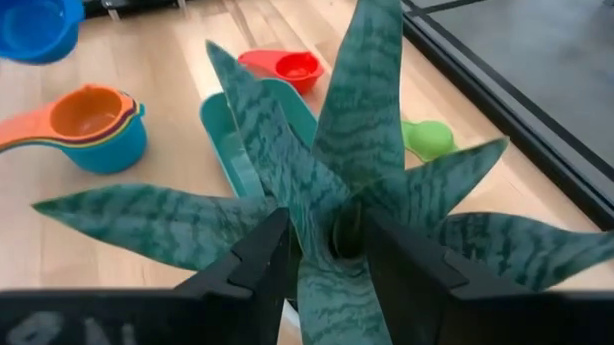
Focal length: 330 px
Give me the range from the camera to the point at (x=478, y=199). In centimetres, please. about 34.5 cm
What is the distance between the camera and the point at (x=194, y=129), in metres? about 0.376 m
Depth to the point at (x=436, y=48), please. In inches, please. about 18.5 in
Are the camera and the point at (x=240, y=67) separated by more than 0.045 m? yes
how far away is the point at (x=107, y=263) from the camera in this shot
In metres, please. about 0.284 m
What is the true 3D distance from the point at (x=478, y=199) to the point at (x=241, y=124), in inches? about 12.4 in
